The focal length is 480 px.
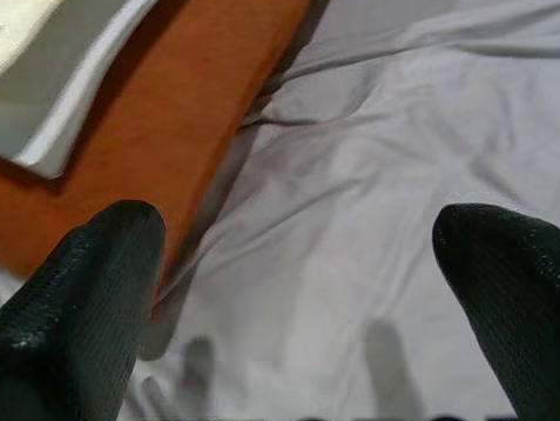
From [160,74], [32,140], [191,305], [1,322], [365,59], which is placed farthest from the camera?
[365,59]

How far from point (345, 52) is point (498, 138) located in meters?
0.106

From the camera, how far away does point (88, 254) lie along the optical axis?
0.235 ft

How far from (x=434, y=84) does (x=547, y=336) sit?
189 millimetres

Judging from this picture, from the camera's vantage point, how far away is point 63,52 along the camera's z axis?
0.162 m

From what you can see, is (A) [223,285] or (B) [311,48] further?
(B) [311,48]

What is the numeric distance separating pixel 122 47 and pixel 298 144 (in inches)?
3.72

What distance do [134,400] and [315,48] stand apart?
21.3 cm

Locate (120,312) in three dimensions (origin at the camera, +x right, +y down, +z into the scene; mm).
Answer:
(-25, 16, 75)

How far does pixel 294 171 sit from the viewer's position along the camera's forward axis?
230mm

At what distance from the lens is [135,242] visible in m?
0.085

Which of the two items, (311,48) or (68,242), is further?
(311,48)

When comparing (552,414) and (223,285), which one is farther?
(223,285)

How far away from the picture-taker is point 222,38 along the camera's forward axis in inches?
8.11

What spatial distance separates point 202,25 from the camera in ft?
0.653

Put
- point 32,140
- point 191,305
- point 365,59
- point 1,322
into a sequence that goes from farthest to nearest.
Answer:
point 365,59
point 191,305
point 32,140
point 1,322

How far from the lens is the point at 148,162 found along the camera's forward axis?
0.186m

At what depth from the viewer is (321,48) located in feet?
0.929

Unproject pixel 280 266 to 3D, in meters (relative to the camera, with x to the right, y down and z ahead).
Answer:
(0.000, 0.025, 0.213)

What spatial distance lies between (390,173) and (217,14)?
10.4 cm

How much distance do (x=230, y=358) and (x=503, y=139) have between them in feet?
0.504

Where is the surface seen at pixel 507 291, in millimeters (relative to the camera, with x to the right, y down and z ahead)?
(37, 13, 78)

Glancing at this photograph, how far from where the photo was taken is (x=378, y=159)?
0.722ft
